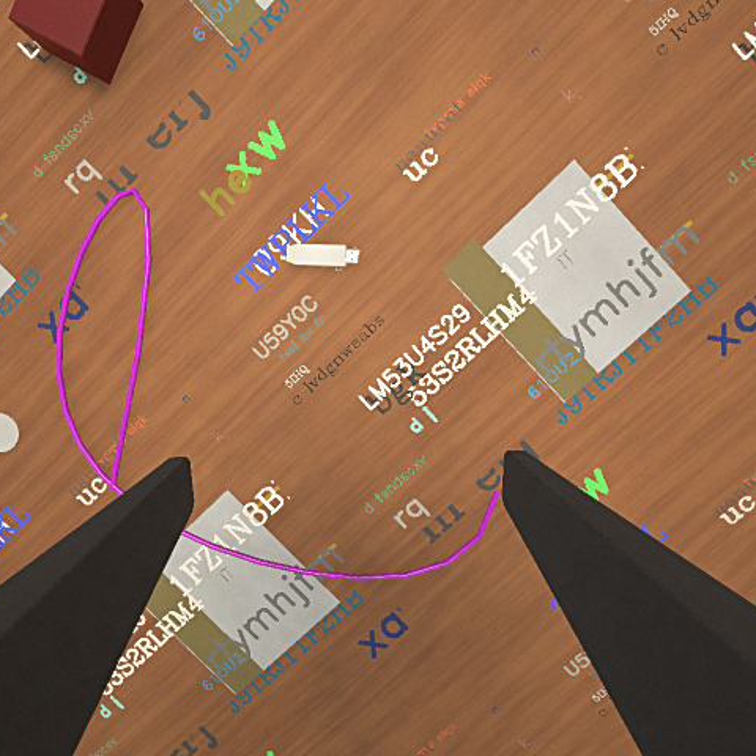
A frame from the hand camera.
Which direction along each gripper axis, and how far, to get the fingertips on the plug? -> 1.2 centimetres left, 5.4 centimetres up, 16.8 centimetres forward.
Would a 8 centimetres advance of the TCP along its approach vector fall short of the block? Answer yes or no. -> Yes.
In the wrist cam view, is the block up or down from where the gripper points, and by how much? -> 16.1 centimetres up.
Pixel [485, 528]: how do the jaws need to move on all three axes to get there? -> 8.6 centimetres right, 10.4 centimetres down, 15.3 centimetres forward.
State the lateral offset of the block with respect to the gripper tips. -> 12.9 centimetres left.
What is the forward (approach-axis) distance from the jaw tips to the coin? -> 16.3 centimetres.
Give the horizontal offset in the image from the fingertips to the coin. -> 20.6 centimetres left.
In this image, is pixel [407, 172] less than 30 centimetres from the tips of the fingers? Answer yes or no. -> Yes.
